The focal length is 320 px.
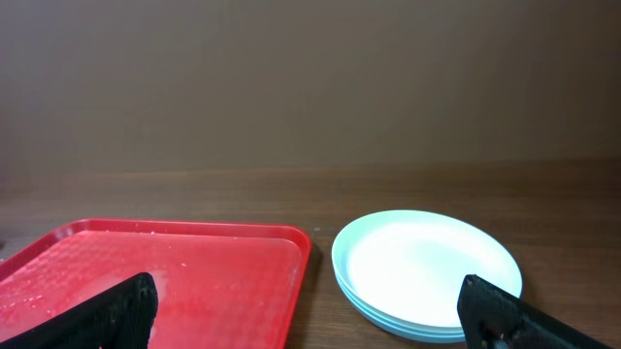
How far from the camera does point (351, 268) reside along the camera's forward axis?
0.35 metres

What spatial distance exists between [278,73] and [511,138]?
42.6 cm

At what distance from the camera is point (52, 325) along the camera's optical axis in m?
0.06

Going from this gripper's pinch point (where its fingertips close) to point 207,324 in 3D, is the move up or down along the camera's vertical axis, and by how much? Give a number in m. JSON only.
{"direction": "down", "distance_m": 0.115}

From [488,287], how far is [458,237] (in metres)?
0.32

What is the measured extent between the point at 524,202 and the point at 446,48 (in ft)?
0.86

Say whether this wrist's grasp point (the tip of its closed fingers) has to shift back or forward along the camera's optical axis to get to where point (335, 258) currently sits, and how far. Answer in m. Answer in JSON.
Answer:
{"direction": "forward", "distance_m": 0.245}

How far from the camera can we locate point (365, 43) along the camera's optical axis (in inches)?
20.34

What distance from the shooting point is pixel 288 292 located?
340mm

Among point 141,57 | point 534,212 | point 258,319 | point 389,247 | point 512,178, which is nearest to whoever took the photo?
point 258,319

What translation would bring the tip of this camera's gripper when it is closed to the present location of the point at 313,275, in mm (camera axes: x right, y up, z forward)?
(7, -82, 263)

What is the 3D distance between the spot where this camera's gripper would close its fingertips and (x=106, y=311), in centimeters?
5.2

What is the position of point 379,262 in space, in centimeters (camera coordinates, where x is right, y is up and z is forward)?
(8.2, -10.1, 35.7)

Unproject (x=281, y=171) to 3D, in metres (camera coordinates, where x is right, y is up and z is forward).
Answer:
(-0.051, 0.004, 0.629)

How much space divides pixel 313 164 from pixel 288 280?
0.31 meters

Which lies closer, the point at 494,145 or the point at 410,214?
the point at 410,214

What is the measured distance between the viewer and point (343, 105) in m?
0.57

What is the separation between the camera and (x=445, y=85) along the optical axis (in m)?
0.53

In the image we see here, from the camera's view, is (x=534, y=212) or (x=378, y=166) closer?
(x=534, y=212)

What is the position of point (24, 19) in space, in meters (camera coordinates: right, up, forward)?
(-0.536, 0.291, 0.592)

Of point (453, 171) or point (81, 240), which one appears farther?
point (453, 171)

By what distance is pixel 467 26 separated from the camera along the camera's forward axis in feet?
1.58

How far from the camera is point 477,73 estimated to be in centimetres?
51.0

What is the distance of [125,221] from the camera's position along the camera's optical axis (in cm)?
47.9

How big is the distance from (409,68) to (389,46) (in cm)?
5.0

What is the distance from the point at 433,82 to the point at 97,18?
2.005 feet

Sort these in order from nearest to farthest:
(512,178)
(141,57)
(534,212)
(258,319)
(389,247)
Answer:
(258,319) → (389,247) → (534,212) → (512,178) → (141,57)
